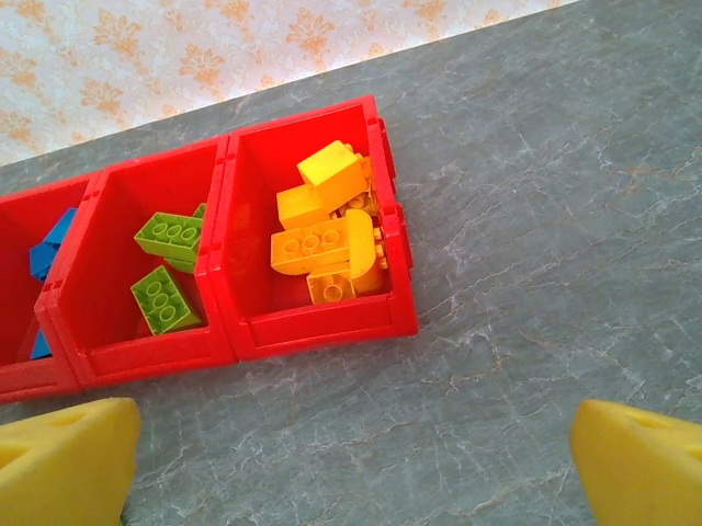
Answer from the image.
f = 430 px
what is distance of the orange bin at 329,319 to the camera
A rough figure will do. 27 cm
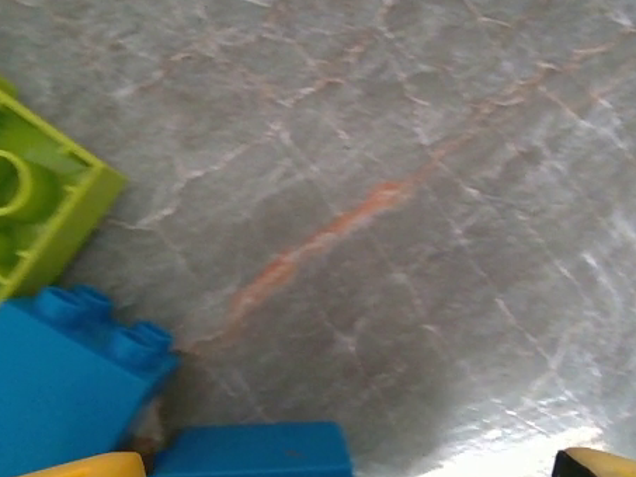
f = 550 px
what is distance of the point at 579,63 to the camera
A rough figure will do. 15 cm
